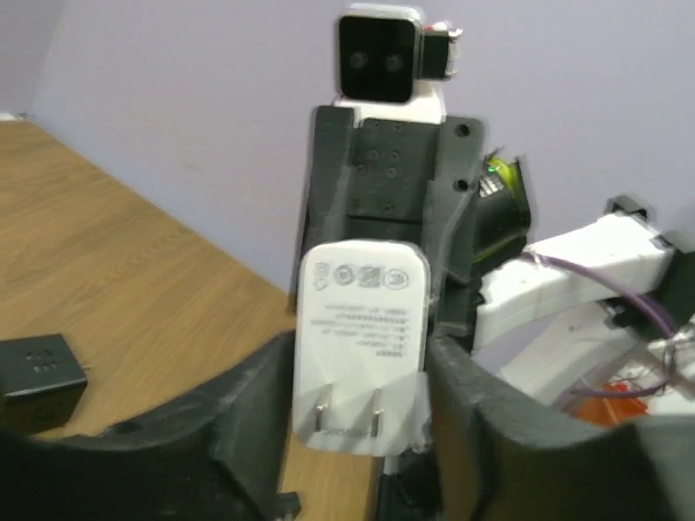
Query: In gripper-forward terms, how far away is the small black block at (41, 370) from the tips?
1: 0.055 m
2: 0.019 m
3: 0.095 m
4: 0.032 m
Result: 3
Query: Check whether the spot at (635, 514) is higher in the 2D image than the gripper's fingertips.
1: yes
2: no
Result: 2
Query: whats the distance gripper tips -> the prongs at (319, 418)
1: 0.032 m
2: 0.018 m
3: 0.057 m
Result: 1
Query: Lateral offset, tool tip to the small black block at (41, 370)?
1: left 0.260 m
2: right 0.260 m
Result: 1
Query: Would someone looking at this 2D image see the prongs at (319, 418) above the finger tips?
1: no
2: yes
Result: 1
